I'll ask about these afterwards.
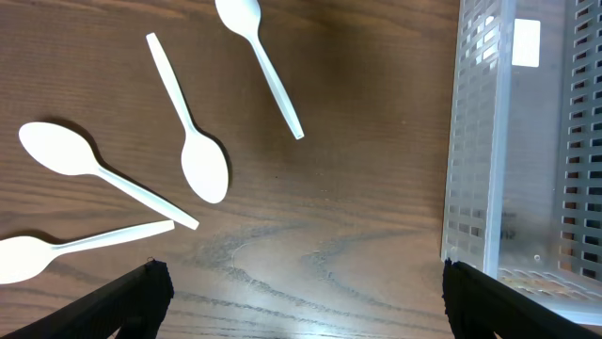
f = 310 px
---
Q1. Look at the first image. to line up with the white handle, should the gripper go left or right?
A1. left

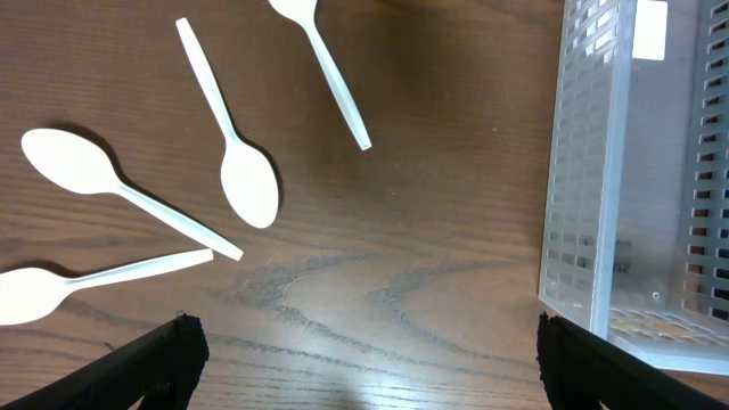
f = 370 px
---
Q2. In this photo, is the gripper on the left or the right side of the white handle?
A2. right

